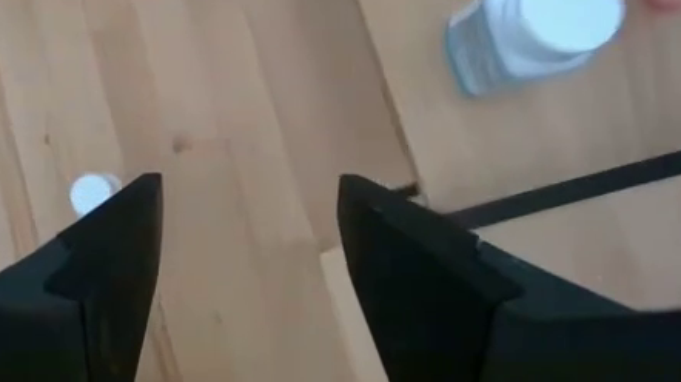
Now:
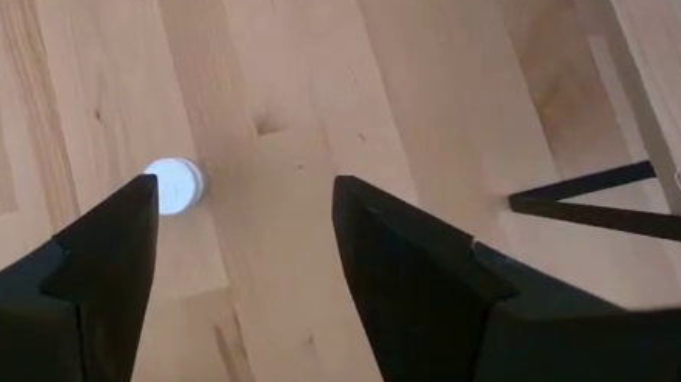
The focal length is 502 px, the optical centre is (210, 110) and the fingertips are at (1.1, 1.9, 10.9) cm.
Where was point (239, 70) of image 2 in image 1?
[159, 100]
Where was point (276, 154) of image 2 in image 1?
[189, 168]
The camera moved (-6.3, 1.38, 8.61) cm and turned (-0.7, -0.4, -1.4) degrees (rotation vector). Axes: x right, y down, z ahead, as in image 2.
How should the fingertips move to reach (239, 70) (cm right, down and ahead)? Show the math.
Match in image 1: (159, 100)
Lens distortion: small
Corrected for the turn = (159, 100) rotated by (0.7, 0.4, 1.4) degrees = (163, 93)
Parallax in x = 163 − 239 = -76 px
Pixels from centre = 163 − 210 = -47 px
Depth = (focal length × move right − pixels from centre × move ahead) ÷ parallax = (502 × (-6.3) − (-47) × 8.61) ÷ (-76) = (-3162.6 − (-404.67)) ÷ (-76) = -2757.93 ÷ (-76) = 36.3 cm
Right of the camera = (x − centre x) × depth ÷ focal length = (239 − 210) × 36.3 ÷ 502 = 2.1 cm
Down from the camera = (y − centre y) × depth ÷ focal length = (70 − 110) × 36.3 ÷ 502 = -2.9 cm
From the fingertips = (right, down, depth) − fingertips = (2.1, -2.9, 36.3) − (1.1, 1.9, 10.9) = (1.0, -4.8, 25.4) cm
Would the fingertips close on that exact spot? no
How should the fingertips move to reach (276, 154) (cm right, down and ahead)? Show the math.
Match in image 1: (189, 168)
Lens distortion: small
Corrected for the turn = (189, 168) rotated by (0.7, 0.4, 1.4) degrees = (191, 161)
Parallax in x = 191 − 276 = -85 px
Pixels from centre = 191 − 210 = -19 px
Depth = (focal length × move right − pixels from centre × move ahead) ÷ parallax = (502 × (-6.3) − (-19) × 8.61) ÷ (-85) = (-3162.6 − (-163.59)) ÷ (-85) = -2999.01 ÷ (-85) = 35.3 cm
Right of the camera = (x − centre x) × depth ÷ focal length = (276 − 210) × 35.3 ÷ 502 = 4.6 cm
Down from the camera = (y − centre y) × depth ÷ focal length = (154 − 110) × 35.3 ÷ 502 = 3.1 cm
From the fingertips = (right, down, depth) − fingertips = (4.6, 3.1, 35.3) − (1.1, 1.9, 10.9) = (3.5, 1.2, 24.4) cm
Would the fingertips close on that exact spot? no
